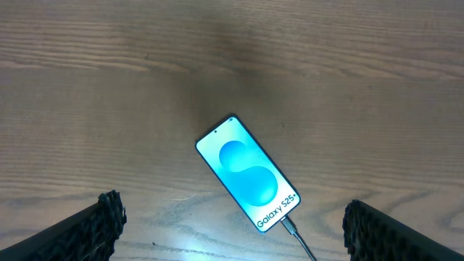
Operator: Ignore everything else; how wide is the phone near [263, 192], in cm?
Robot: 7.4 cm
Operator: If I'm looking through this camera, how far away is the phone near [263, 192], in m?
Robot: 0.328 m
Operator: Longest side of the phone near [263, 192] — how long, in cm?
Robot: 15.9 cm
